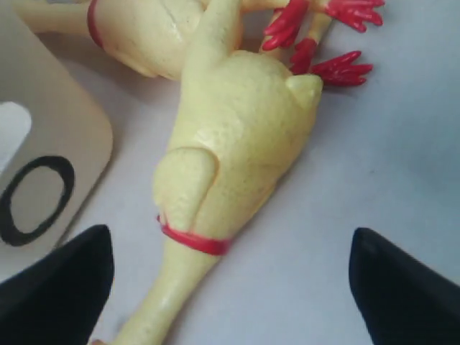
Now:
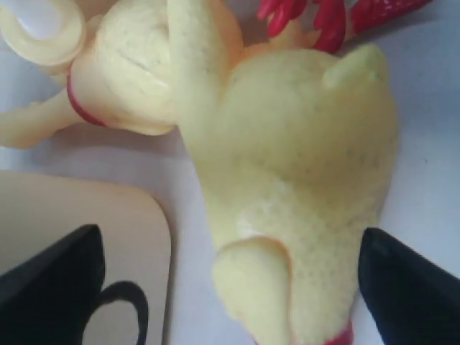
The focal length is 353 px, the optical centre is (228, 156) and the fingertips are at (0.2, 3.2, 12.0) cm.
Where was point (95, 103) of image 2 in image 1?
[111, 25]
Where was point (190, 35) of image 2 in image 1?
[221, 16]
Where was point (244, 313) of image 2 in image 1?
[170, 197]
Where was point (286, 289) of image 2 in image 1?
[205, 189]
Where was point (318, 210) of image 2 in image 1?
[248, 146]
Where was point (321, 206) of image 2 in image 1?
[251, 145]
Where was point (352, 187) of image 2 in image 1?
[272, 145]
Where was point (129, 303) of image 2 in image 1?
[60, 178]
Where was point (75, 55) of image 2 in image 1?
out of view
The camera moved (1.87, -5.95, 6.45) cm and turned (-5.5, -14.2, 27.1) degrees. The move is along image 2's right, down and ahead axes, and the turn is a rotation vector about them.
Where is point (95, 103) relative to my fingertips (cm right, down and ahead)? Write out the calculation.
Same point in image 1: (111, 25)
Lens distortion: small
With the camera's turn undone = (111, 25) rotated by (5.5, 14.2, -27.1) degrees = (145, 43)
Shift in y = 43 - 103 = -60 px
Pixels from centre = 43 - 156 = -113 px
Depth = (focal length · move down - pixels from centre · move ahead) / shift = (353 · (-5.95) - (-113) · 6.45) / (-60) = (-2100.35 - (-728.85)) / (-60) = -1371.5 / (-60) = 22.9 cm
Right of the camera = (x - centre x) · depth / focal length = (95 - 228) · 22.9 / 353 = -8.6 cm
Down from the camera = (y - centre y) · depth / focal length = (103 - 156) · 22.9 / 353 = -3.4 cm
From the fingertips = (right, down, depth) - fingertips = (-8.6, -3.4, 22.9) - (0.2, 3.2, 12.0) = (-8.8, -6.6, 10.9) cm
Between the fingers? no
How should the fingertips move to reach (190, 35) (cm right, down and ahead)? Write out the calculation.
Same point in image 1: (221, 16)
Lens distortion: small
With the camera's turn undone = (221, 16) rotated by (5.5, 14.2, -27.1) degrees = (233, -25)
Shift in y = -25 - 35 = -60 px
Pixels from centre = -25 - 156 = -181 px
Depth = (focal length · move down - pixels from centre · move ahead) / shift = (353 · (-5.95) - (-181) · 6.45) / (-60) = (-2100.35 - (-1167.45)) / (-60) = -932.9 / (-60) = 15.5 cm
Right of the camera = (x - centre x) · depth / focal length = (190 - 228) · 15.5 / 353 = -1.7 cm
Down from the camera = (y - centre y) · depth / focal length = (35 - 156) · 15.5 / 353 = -5.3 cm
From the fingertips = (right, down, depth) - fingertips = (-1.7, -5.3, 15.5) - (0.2, 3.2, 12.0) = (-1.9, -8.5, 3.5) cm
Between the fingers? no
